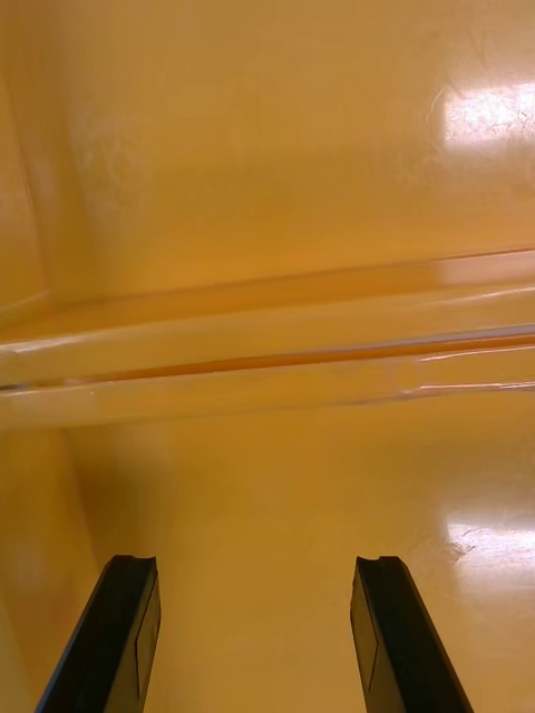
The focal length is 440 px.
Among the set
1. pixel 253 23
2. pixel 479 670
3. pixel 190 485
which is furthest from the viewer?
pixel 479 670

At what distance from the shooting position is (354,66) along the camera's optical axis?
17.8cm

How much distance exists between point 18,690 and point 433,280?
227 millimetres

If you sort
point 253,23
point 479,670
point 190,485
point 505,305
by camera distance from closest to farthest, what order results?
point 505,305
point 253,23
point 190,485
point 479,670

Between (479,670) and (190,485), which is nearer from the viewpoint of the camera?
(190,485)

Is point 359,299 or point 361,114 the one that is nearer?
point 359,299

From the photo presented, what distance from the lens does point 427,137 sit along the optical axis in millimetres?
184

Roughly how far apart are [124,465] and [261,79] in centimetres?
19.0

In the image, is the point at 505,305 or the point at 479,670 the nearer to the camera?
the point at 505,305

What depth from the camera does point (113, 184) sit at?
19.2cm

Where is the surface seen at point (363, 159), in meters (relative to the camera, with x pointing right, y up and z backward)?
(0.045, 0.084, -0.187)

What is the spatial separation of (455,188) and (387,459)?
0.130 m

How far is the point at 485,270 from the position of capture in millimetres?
167

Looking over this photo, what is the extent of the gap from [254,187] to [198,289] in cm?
5.1

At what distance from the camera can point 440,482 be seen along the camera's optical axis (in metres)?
0.223

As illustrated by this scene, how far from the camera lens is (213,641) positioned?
0.825 feet

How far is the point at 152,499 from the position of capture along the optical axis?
23.0 cm

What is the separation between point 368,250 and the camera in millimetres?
196

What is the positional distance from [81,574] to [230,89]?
0.242 meters

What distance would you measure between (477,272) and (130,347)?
128mm

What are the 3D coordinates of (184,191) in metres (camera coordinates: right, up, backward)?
(-0.032, 0.072, -0.192)

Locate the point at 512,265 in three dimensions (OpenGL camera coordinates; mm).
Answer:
(98, 35, -169)

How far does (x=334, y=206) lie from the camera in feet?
0.629
